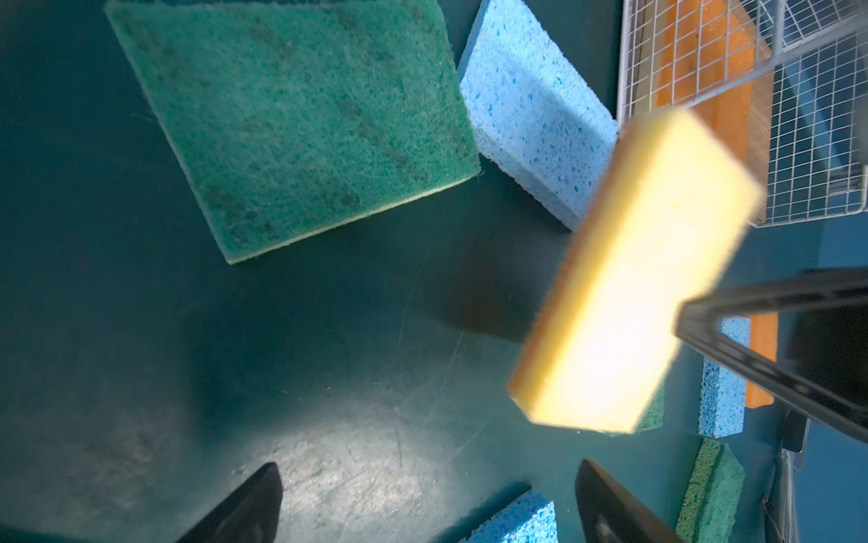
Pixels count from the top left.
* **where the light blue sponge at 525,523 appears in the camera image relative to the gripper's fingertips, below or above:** below
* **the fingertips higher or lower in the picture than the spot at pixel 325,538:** higher
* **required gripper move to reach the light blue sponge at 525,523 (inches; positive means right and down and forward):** +2.1, +3.9, +1.3
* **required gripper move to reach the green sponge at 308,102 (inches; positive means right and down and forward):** -1.7, -3.7, +2.3
